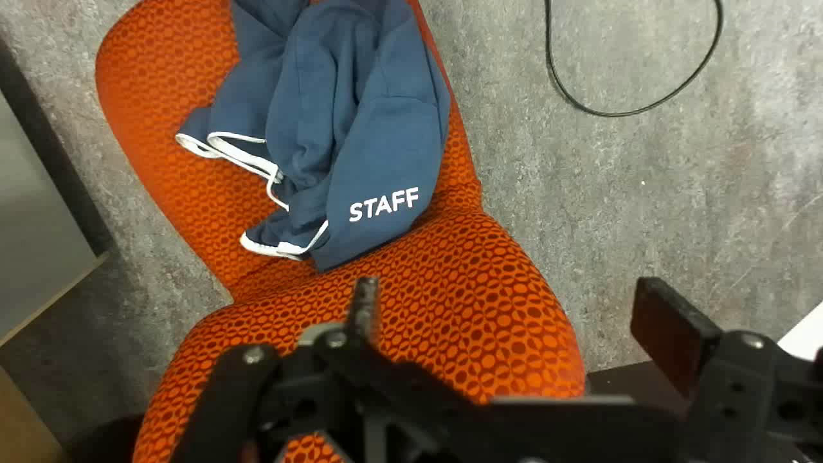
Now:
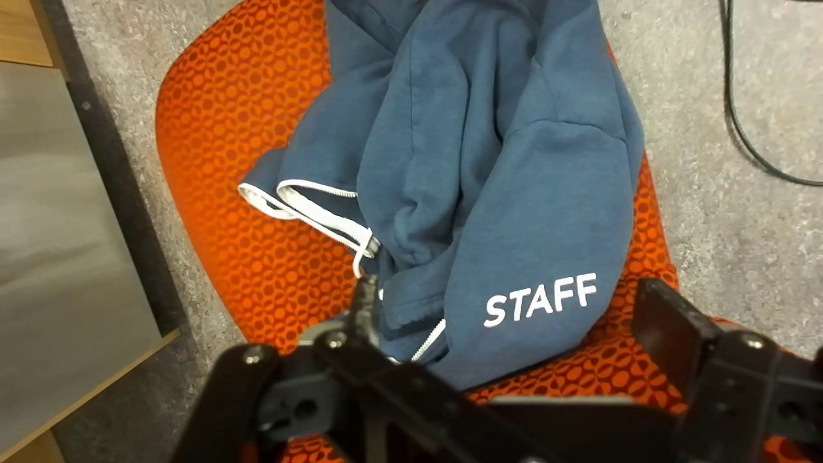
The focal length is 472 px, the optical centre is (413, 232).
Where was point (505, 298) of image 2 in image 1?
[361, 204]
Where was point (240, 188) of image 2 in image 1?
[177, 136]
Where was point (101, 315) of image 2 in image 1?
[41, 241]
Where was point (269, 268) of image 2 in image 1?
[203, 193]
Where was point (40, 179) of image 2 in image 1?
out of view
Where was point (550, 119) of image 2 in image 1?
[385, 95]
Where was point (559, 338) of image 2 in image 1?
[395, 227]
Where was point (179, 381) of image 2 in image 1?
[114, 297]
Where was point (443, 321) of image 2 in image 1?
[326, 221]
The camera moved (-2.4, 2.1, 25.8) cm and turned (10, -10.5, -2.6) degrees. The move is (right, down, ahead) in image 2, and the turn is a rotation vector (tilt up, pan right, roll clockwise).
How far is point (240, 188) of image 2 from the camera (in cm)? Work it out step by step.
Same point in image 1: (177, 136)
Lens distortion: small
Corrected for the turn = (177, 136) rotated by (-10, 10.5, 2.6) degrees = (283, 216)
Shift in x = 283 - 240 = 43 px
Pixels from centre = 283 - 413 = -130 px
Depth = (focal length * move right - pixels from centre * move ahead) / shift = (472 * (-2.4) - (-130) * 25.8) / 43 = (-1132.8 - (-3354)) / 43 = 2221.2 / 43 = 51.7 cm
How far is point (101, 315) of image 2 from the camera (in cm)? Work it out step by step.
Same point in image 1: (41, 241)
Lens distortion: small
Corrected for the turn = (41, 241) rotated by (-10, 10.5, 2.6) degrees = (159, 305)
Shift in x = 159 - 101 = 58 px
Pixels from centre = 159 - 413 = -254 px
Depth = (focal length * move right - pixels from centre * move ahead) / shift = (472 * (-2.4) - (-254) * 25.8) / 58 = (-1132.8 - (-6553.2)) / 58 = 5420.4 / 58 = 93.5 cm
